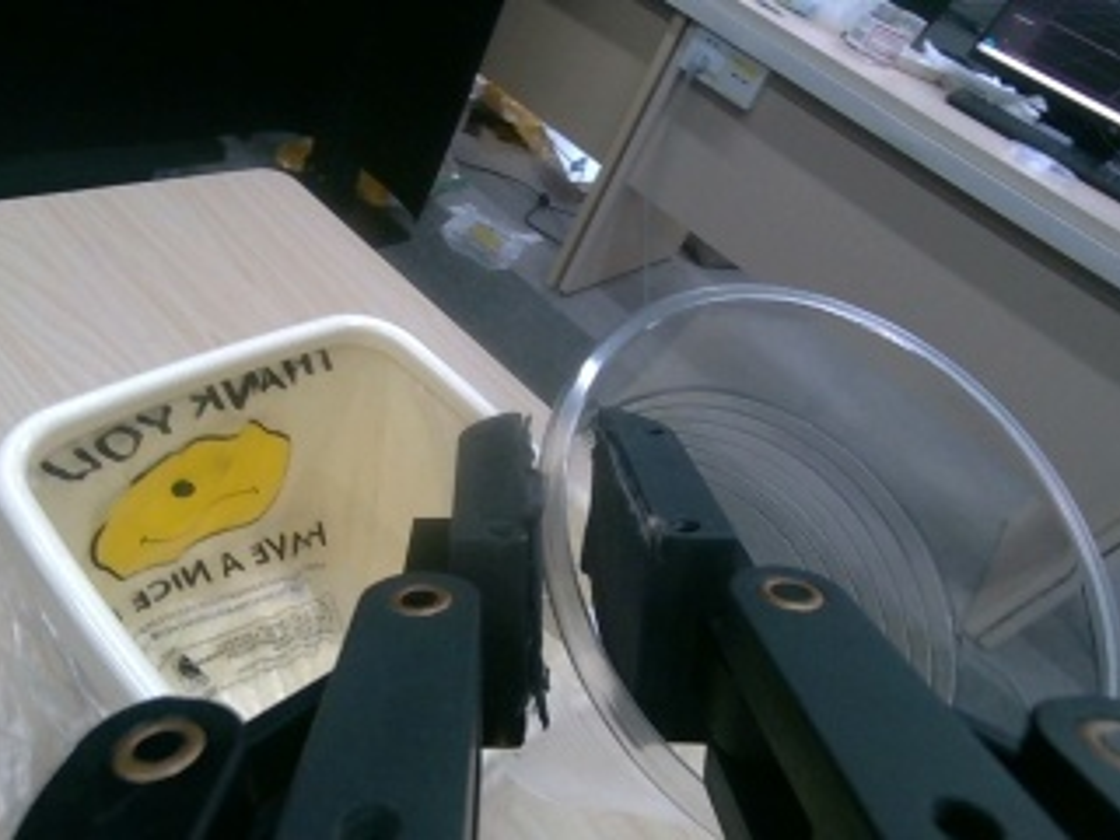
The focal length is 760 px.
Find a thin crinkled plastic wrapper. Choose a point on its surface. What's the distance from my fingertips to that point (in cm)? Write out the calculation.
Where the fingertips would meet: pixel (549, 464), depth: about 11.2 cm
Thin crinkled plastic wrapper: pixel (215, 491), depth: about 30.3 cm
Forward = object depth - fingertip depth = 30.3 - 11.2 = 19.1 cm
Right of the fingertips: about -11.8 cm
Down from the fingertips: about 2.2 cm
Straight-line distance = sqrt(forward^2 + right^2 + down^2) = sqrt(19.1^2 + (-11.8)^2 + 2.2^2) = 22.6 cm
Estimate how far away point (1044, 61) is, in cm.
152.3
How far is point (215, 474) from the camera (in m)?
0.295
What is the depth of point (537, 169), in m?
2.308
